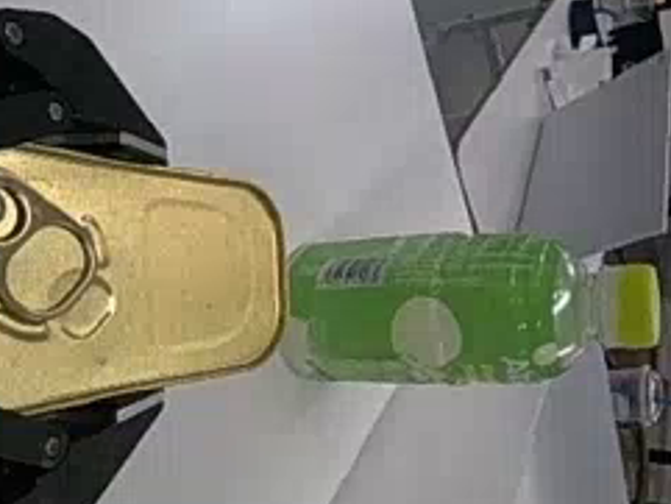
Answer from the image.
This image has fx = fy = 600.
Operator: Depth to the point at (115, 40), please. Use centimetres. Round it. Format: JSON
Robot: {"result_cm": 21}
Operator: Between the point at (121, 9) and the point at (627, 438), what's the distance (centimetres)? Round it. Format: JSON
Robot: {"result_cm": 170}
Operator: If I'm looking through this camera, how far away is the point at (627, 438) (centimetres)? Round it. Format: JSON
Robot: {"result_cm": 155}
